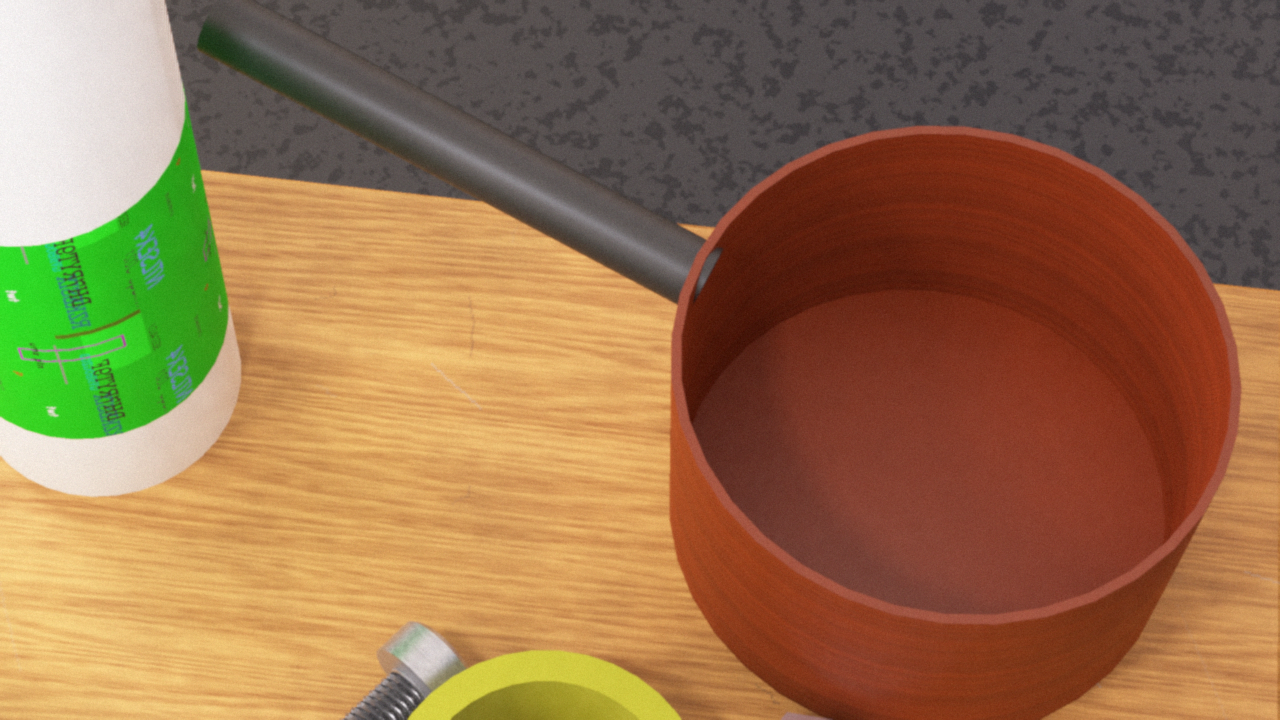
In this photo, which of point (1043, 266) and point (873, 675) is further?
point (1043, 266)

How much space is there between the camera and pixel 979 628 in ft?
2.566

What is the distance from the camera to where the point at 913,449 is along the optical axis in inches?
35.78

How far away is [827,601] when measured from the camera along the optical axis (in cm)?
79.1

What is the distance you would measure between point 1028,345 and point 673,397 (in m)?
0.166

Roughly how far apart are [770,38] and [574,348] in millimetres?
981

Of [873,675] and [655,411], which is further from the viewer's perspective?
[655,411]

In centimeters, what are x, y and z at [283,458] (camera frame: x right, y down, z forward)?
(-11.7, 3.2, 90.7)

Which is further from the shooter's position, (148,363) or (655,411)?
(655,411)

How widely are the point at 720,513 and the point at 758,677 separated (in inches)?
3.56

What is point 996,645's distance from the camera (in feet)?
2.607

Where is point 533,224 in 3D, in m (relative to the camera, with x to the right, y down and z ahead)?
(-0.033, -0.041, 0.844)

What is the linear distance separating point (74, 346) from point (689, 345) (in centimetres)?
18.7

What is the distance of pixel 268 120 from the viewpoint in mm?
1838

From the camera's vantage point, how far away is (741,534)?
0.798 meters

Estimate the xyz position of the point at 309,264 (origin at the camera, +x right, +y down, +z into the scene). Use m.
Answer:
(-0.113, -0.033, 0.943)

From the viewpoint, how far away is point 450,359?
92.6 cm

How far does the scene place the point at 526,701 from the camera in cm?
83.1

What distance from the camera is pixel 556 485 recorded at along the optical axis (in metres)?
0.904

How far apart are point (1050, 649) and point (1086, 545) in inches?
3.61

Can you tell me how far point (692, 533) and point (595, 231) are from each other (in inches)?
3.83
